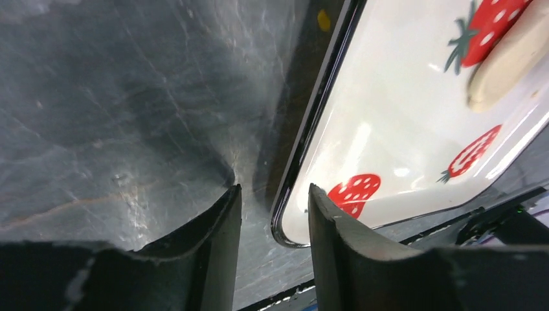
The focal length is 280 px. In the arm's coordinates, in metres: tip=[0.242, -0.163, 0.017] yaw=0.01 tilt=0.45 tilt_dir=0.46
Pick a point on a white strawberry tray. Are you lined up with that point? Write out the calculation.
White strawberry tray: at (403, 155)
Where the gripper would land: (266, 176)
Offset right in the image ~ 0.107 m
Offset up in the image ~ -0.020 m, after correcting for the viewing angle (in raw pixels, the point is above the landing spot)
Image right, in the arm's axes = (cos(yaw), sin(yaw)) = (cos(0.01), sin(0.01)) = (1.000, 0.010)
Image up, in the arm's axes = (-sin(yaw), cos(yaw)) = (-0.010, 1.000)
Move = offset right * image right + offset up * image up = 0.107 * (1.000, 0.010) + (-0.020) * (-0.010, 1.000) = (0.107, -0.019) m
New position = tip + move = (0.242, -0.163) + (0.107, -0.019) = (0.349, -0.182) m
Distance to move = sqrt(0.107**2 + (-0.019)**2) = 0.109 m
Lined up (within 0.02 m)? 0.109 >= 0.02, so no
